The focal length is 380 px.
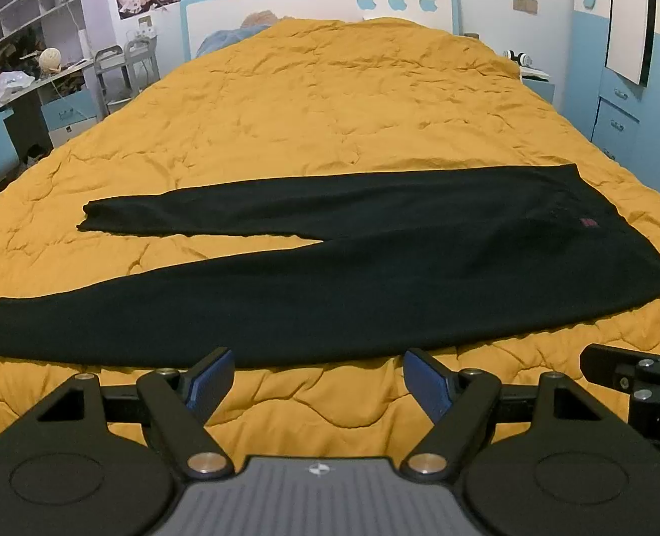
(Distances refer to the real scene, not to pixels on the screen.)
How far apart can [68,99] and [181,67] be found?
0.990 m

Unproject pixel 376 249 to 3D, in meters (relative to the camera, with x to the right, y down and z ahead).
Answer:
(0.053, -0.021, 0.420)

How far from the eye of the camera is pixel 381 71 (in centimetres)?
124.6

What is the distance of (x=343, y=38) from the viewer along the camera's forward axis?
1421 millimetres

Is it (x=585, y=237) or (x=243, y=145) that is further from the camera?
(x=243, y=145)

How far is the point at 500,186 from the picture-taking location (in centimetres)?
57.0

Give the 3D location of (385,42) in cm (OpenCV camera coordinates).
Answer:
(24.7, -96.1, 138.4)

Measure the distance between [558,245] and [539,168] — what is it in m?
0.264

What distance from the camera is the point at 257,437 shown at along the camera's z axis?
258 mm

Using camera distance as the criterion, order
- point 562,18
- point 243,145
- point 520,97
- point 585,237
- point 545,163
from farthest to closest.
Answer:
point 562,18 > point 520,97 > point 243,145 > point 545,163 > point 585,237

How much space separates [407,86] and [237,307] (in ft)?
3.328

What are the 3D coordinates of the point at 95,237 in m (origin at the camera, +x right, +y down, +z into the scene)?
(-0.384, -0.050, 0.526)

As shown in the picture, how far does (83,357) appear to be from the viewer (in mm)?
292

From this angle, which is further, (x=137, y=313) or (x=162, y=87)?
(x=162, y=87)

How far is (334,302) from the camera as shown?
35.4 centimetres

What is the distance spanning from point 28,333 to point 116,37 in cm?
236.0

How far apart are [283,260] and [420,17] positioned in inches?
77.48

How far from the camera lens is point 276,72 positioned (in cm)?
129.9

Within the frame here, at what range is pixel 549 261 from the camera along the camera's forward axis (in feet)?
1.316

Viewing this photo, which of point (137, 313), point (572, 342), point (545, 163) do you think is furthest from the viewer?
point (545, 163)

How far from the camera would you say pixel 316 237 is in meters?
0.477

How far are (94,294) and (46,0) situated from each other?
8.095 feet

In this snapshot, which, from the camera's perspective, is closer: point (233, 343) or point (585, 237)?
point (233, 343)
